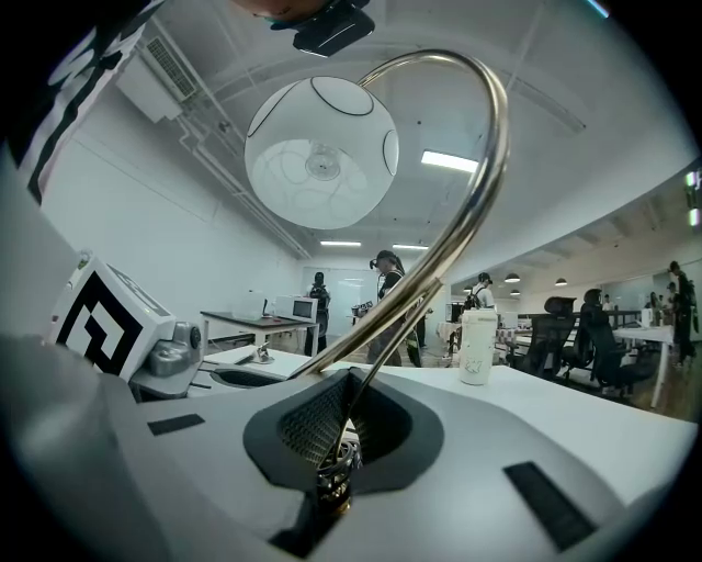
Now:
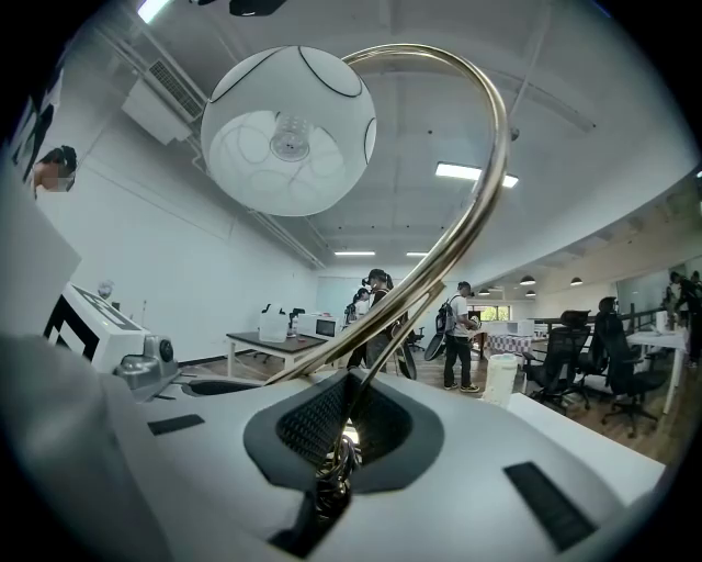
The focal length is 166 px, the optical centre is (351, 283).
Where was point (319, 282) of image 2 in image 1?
[304, 272]
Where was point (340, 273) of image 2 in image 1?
[326, 264]
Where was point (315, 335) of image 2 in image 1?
[292, 316]
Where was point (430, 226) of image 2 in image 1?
[417, 219]
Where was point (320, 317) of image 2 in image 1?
[298, 299]
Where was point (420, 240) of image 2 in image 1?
[406, 233]
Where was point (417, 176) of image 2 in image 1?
[404, 166]
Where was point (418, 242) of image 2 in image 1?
[404, 234]
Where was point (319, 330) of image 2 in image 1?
[296, 312]
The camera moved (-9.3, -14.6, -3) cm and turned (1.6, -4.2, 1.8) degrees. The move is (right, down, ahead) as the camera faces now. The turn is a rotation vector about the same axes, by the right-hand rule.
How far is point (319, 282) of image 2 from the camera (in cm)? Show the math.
Same point in image 1: (304, 272)
Lens distortion: small
Corrected for the turn = (304, 272) rotated by (-1.6, 4.2, -1.8) degrees = (317, 278)
Disparity in y = 278 − 282 = -4 px, too small to triangulate
Depth by eye ≈ 571.4 cm
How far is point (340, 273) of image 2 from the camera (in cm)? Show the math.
Same point in image 1: (326, 264)
Lens distortion: small
Corrected for the turn = (326, 264) rotated by (-1.6, 4.2, -1.8) degrees = (338, 269)
Disparity in y = 269 − 273 = -4 px, too small to triangulate
Depth by eye ≈ 568.9 cm
